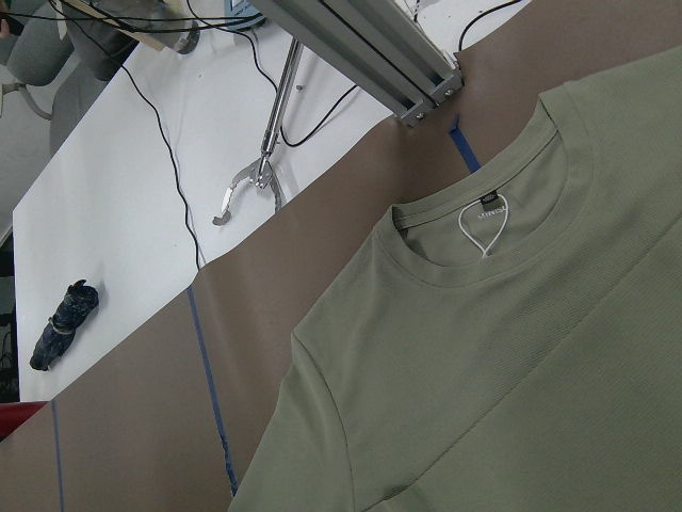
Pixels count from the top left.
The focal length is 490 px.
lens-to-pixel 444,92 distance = 44.5cm
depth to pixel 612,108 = 37.3cm
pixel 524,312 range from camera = 38.6cm
